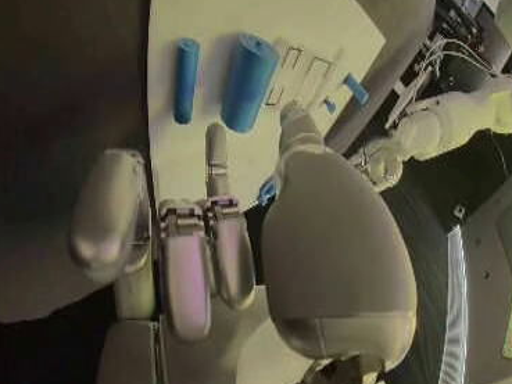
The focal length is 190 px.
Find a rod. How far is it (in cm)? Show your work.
Location: (188, 79)
Edges: (182, 124), (188, 40)
Span in the image = sqrt((188 - 182)**2 + (124 - 40)**2) = 84 px
Physical span ~ 4.9 cm
Depth = focal length * physical span / span in the image = 190 * 4.9 / 84 = 11.1 cm
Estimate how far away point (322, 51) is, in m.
0.195
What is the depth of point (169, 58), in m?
0.106
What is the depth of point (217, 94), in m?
0.153
